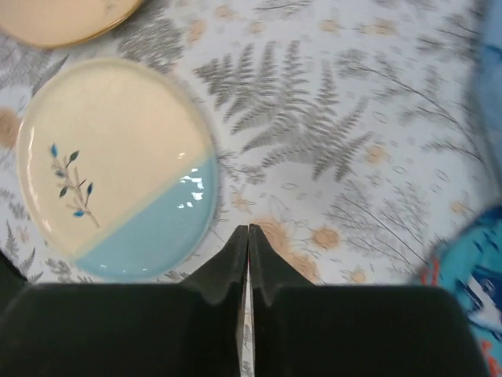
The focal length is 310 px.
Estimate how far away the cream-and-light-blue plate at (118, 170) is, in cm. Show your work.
Physical size ≈ 21.1 cm
Edge pixels: (82, 63), (153, 275)
Apparent size = √((153 − 82)² + (275 − 63)²) = 224 px
Depth = focal length × physical size ÷ apparent size = 310 × 21.1 ÷ 224 = 29.2 cm
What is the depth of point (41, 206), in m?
0.313
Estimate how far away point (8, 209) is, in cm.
32.7
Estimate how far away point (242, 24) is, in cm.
25.1
